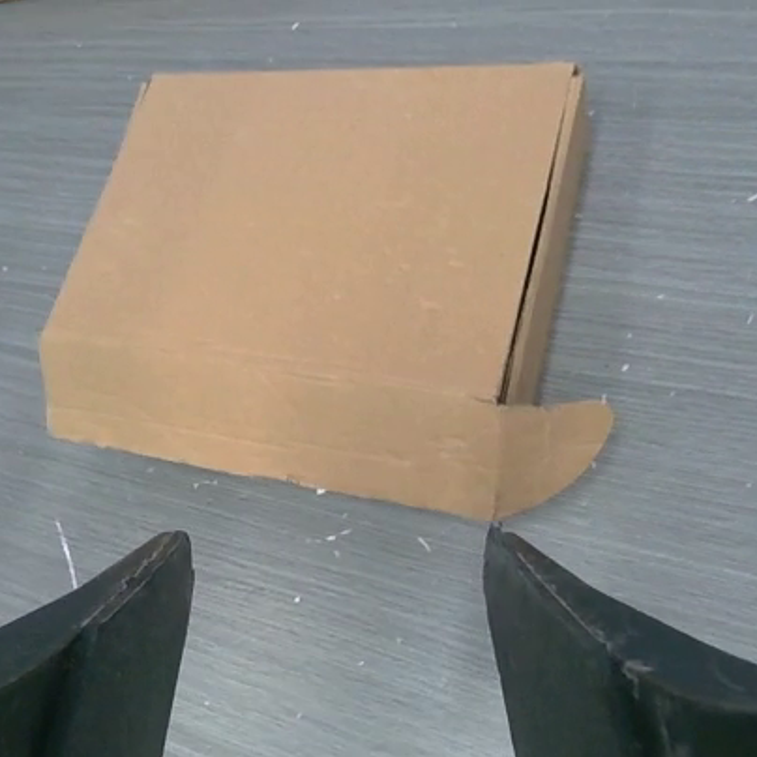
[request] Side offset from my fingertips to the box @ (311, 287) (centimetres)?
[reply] For the box @ (311, 287): 1.2 cm left.
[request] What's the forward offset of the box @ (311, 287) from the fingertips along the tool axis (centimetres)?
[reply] 20.4 cm forward.
